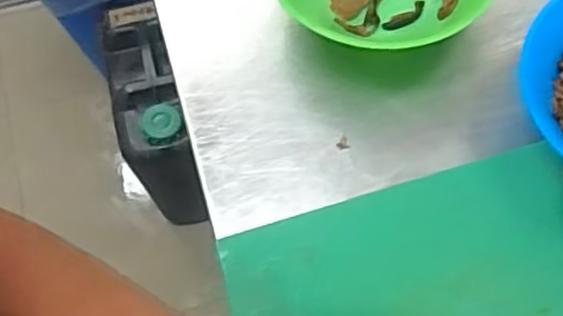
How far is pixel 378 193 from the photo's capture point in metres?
0.56

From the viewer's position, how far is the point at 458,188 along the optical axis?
548 mm

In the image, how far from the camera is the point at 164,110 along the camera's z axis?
3.791 feet

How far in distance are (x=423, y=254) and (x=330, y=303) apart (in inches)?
3.42

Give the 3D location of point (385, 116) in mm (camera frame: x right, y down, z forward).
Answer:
(97, -38, 606)

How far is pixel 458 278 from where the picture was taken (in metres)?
0.52

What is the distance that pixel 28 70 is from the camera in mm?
1662

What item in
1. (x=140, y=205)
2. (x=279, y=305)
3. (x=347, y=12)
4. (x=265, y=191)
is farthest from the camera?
(x=140, y=205)

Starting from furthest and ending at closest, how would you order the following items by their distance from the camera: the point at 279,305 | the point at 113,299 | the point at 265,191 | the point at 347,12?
the point at 347,12 > the point at 265,191 > the point at 279,305 > the point at 113,299

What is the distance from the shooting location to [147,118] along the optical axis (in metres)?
1.15

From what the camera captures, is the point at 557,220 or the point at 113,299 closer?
the point at 113,299

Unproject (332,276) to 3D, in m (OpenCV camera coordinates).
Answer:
(0.042, 0.097, 0.525)

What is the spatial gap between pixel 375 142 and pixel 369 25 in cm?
12.0

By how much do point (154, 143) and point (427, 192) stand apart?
27.15 inches

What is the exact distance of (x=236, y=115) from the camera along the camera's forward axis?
616 mm

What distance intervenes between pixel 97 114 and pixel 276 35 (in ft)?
3.49

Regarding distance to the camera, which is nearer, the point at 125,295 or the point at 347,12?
the point at 125,295

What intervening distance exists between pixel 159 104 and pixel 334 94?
1.935 feet

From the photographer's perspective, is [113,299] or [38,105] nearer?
[113,299]

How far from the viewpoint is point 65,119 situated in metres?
1.63

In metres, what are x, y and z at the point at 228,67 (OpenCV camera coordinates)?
(-0.049, -0.086, 0.641)

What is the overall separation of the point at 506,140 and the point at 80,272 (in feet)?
1.25

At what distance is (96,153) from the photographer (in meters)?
1.59
